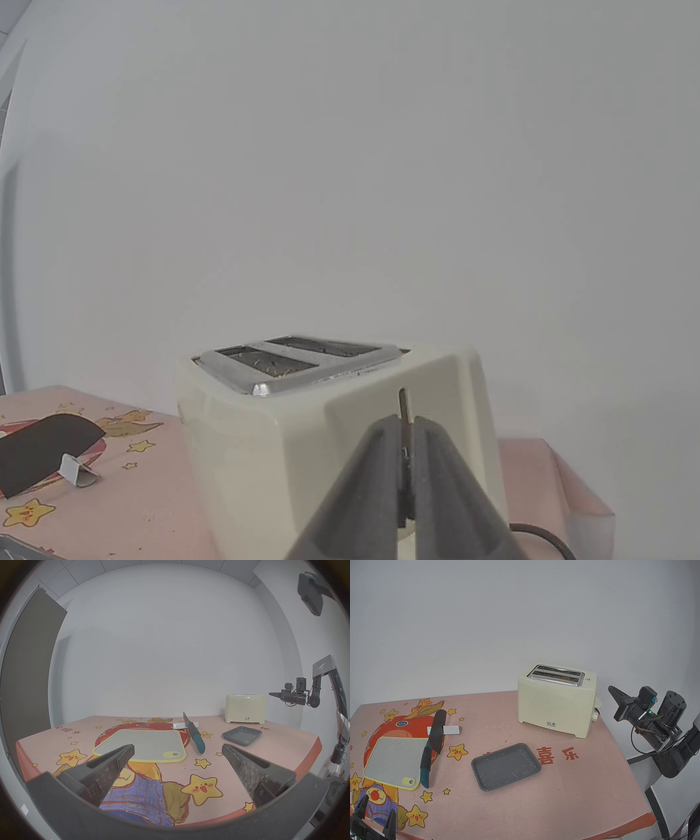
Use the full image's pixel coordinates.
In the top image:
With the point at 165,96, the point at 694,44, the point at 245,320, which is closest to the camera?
the point at 694,44

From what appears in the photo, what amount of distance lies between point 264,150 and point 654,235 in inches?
19.91

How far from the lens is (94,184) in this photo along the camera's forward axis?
0.723 meters

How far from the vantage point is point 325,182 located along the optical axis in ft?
1.433

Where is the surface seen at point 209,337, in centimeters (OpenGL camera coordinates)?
(-22.2, -9.0, -53.8)

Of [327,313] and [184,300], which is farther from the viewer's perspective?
[184,300]

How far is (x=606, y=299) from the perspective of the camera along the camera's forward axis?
0.958ft

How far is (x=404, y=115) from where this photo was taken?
0.385 metres

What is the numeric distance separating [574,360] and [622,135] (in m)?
0.246

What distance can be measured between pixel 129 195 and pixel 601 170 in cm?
79.5

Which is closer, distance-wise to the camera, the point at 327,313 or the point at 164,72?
the point at 327,313

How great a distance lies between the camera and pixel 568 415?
31.8 cm

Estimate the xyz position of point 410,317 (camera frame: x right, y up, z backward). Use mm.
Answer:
(67, -44, -388)

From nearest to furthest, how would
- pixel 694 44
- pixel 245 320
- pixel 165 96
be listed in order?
pixel 694 44, pixel 245 320, pixel 165 96

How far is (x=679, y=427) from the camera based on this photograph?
0.839 ft

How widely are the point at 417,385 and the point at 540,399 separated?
0.271m

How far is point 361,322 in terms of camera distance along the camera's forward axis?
415 mm

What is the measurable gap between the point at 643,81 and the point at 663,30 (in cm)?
8.0

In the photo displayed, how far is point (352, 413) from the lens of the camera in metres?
0.123

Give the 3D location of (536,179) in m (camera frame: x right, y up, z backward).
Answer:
(0.192, 0.104, -0.317)

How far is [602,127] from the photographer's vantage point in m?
0.279

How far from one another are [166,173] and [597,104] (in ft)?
2.211

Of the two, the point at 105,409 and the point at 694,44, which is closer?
the point at 694,44
